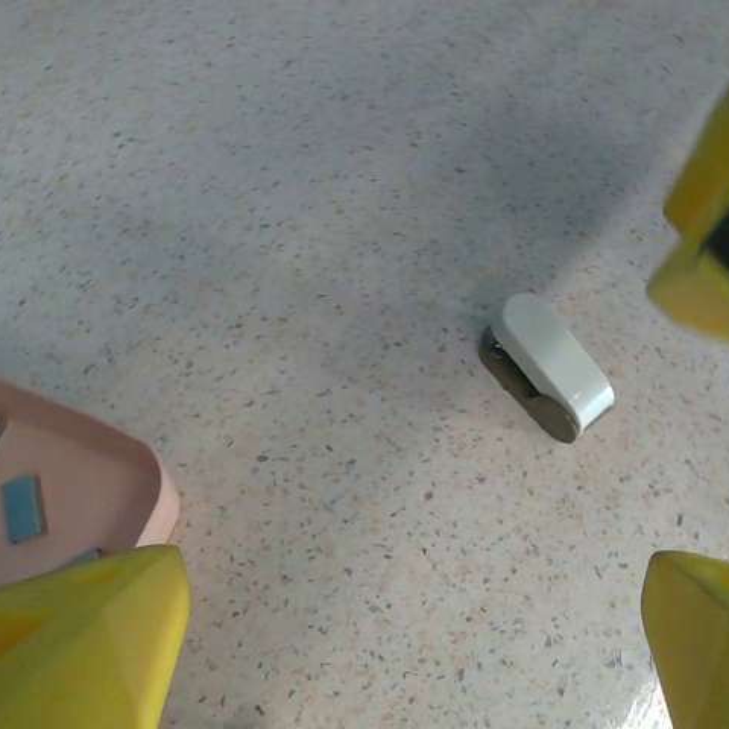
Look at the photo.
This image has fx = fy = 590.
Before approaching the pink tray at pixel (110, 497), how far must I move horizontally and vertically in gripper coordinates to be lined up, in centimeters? Go 12.7 cm to the left and 8.9 cm down.
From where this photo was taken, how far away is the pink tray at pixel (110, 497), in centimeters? Looks like 24.6 cm.
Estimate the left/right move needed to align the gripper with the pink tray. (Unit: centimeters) Best guess: 12.7 cm to the left.
